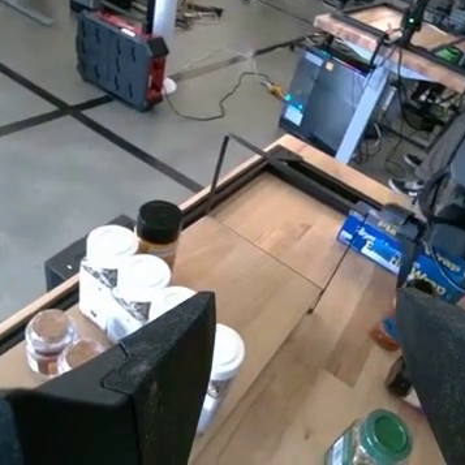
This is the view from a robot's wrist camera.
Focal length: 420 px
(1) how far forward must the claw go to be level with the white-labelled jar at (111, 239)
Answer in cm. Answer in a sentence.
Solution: It's 26 cm.
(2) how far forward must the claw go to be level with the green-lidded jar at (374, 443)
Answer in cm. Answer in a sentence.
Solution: It's 18 cm.
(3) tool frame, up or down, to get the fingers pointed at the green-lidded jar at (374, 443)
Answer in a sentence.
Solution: It's down.
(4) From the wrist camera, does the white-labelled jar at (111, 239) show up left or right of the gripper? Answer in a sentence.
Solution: I'm going with left.
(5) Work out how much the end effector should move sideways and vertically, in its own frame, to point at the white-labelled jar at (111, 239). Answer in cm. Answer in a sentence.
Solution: You'd move 15 cm left and 8 cm down.
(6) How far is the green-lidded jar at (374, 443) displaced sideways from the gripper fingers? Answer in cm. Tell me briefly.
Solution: 8 cm right, more or less.
